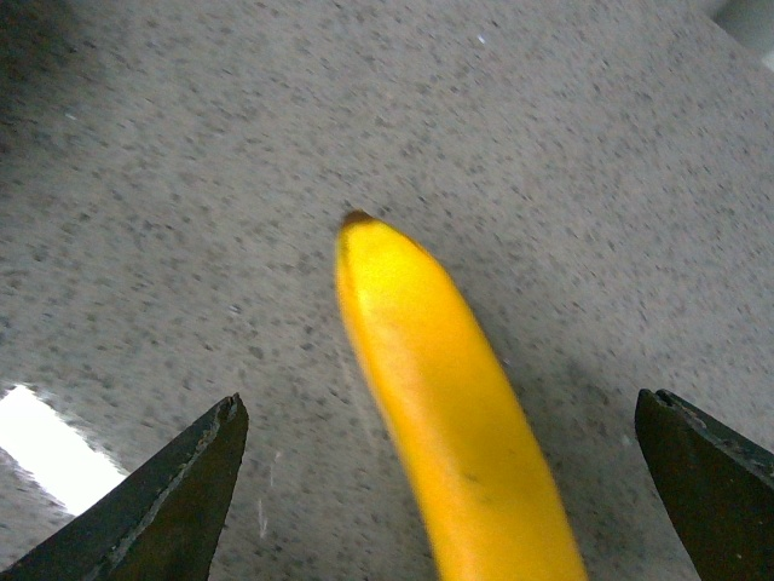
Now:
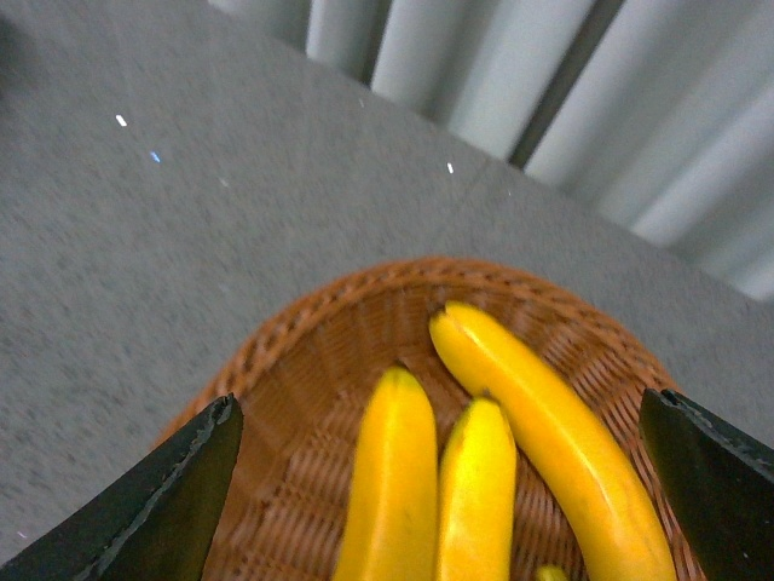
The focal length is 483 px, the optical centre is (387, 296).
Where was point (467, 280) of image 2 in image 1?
out of view
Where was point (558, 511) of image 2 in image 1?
out of view
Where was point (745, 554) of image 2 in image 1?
on the gripper
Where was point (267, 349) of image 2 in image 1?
out of view
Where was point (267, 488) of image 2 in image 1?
out of view
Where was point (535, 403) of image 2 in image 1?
out of view
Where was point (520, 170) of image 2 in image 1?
out of view
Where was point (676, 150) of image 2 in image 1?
out of view
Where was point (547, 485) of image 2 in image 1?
out of view
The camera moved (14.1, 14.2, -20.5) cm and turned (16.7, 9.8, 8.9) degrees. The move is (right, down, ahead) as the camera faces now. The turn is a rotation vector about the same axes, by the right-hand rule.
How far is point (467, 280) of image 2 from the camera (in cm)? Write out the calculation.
In image 1: out of view, so can't triangulate
Estimated depth ≈ 26.9 cm
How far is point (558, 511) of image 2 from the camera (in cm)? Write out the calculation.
In image 1: out of view, so can't triangulate
Estimated depth ≈ 25.7 cm
